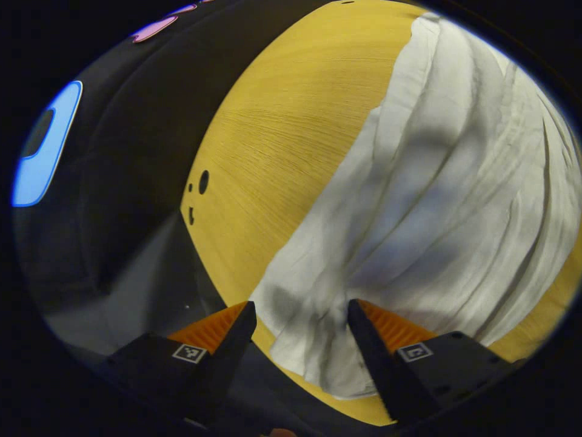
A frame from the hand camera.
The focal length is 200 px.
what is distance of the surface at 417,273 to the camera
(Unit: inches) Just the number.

4.0

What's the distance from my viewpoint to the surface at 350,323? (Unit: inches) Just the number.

4.5

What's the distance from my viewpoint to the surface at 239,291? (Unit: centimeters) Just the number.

23.9

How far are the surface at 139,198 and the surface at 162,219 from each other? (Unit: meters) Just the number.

0.114

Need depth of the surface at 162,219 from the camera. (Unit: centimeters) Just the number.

45.5

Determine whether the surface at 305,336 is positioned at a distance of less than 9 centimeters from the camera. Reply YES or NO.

NO

